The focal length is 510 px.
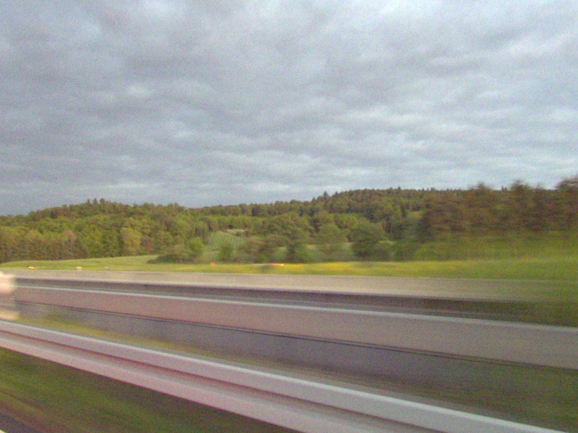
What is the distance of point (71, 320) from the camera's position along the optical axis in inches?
429

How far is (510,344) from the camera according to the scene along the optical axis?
31.2 feet

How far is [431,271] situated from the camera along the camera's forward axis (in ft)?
137

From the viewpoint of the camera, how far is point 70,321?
1081cm

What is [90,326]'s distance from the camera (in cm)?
1230

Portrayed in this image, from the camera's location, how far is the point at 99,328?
39.2ft
